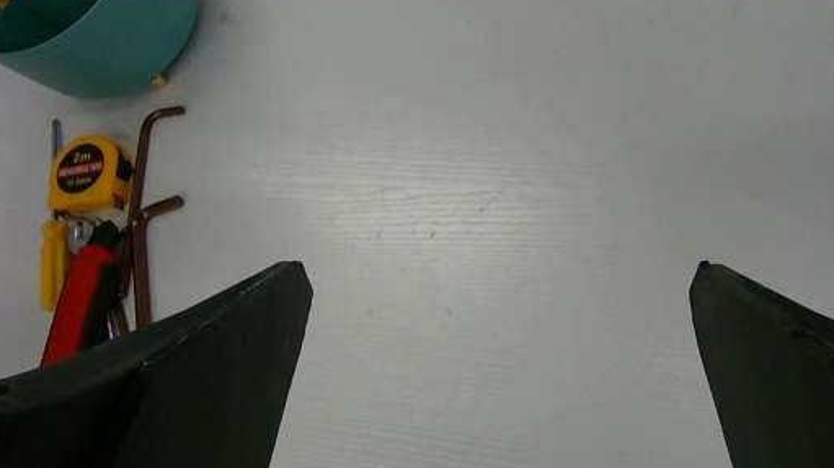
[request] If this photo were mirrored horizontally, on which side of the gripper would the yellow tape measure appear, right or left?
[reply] Right
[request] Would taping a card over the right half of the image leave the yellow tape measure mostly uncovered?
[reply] Yes
